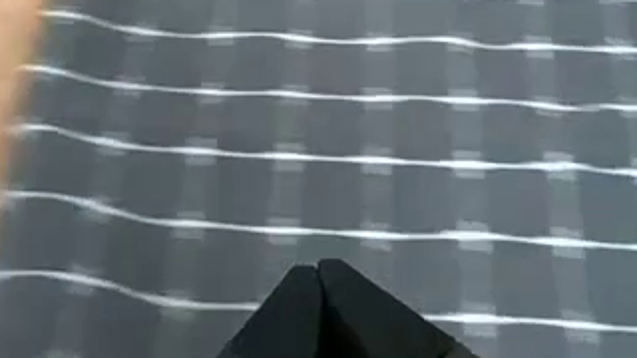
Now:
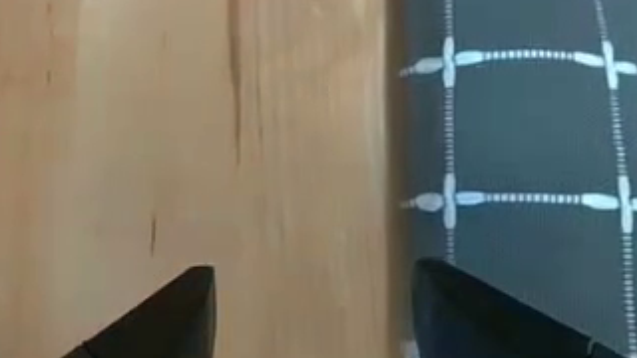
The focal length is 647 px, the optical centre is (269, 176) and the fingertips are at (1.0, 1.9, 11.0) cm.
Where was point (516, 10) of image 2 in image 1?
[50, 244]
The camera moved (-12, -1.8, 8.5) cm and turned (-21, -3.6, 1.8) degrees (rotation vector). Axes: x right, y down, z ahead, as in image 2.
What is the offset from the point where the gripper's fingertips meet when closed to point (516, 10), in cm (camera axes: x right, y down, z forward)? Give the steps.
Same point in image 1: (50, 244)
Lens distortion: small
With the camera's turn undone = (50, 244) rotated by (21, 3.6, -1.8) degrees = (88, 10)
Shift in x = 88 − 516 = -428 px
Pixels from centre = 88 − 269 = -181 px
Depth = (focal length × move right − pixels from centre × move ahead) ÷ shift = (647 × (-12) − (-181) × 8.5) ÷ (-428) = (-7764 − (-1538.5)) ÷ (-428) = -6225.5 ÷ (-428) = 14.5 cm
Right of the camera = (x − centre x) × depth ÷ focal length = (516 − 269) × 14.5 ÷ 647 = 5.5 cm
Down from the camera = (y − centre y) × depth ÷ focal length = (10 − 176) × 14.5 ÷ 647 = -3.7 cm
Offset = (right, down, depth) − fingertips = (5.5, -3.7, 14.5) − (1.0, 1.9, 11.0) = (4.5, -5.6, 3.5) cm
Is that point where the fingertips would close? no
